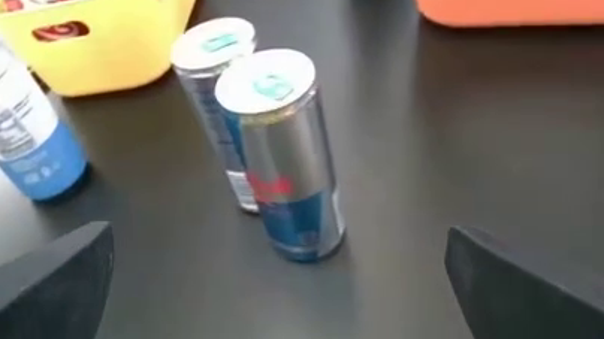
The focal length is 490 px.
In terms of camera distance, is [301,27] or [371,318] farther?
[301,27]

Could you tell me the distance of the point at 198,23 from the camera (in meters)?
0.583

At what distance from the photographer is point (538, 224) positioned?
1.064 feet

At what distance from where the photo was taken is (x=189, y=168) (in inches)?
16.24

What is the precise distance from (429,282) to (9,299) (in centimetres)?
27.6

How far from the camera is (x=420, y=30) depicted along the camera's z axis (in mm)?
489

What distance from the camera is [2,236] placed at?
394 millimetres

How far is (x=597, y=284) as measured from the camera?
8.3cm

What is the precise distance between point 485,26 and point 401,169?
0.576 ft

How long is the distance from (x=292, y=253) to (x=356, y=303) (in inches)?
2.04

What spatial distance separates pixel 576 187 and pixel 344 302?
0.170m

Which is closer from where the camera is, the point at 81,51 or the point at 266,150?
the point at 266,150

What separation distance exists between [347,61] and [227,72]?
24.2cm

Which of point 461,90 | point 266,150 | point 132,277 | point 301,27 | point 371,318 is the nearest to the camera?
point 266,150

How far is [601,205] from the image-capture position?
1.076 feet

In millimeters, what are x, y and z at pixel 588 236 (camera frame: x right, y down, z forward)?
(170, 40, 314)

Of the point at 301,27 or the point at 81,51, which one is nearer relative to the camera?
the point at 81,51

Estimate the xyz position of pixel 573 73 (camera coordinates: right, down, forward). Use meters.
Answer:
(0.213, -0.076, 0.412)

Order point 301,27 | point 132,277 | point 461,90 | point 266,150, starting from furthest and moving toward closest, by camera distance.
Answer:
point 301,27 → point 461,90 → point 132,277 → point 266,150

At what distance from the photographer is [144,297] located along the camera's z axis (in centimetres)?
33.0

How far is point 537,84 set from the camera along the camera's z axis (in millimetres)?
411

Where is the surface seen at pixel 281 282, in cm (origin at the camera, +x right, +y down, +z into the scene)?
(-1.4, 7.5, 32.3)

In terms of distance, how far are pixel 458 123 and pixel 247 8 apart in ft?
1.026
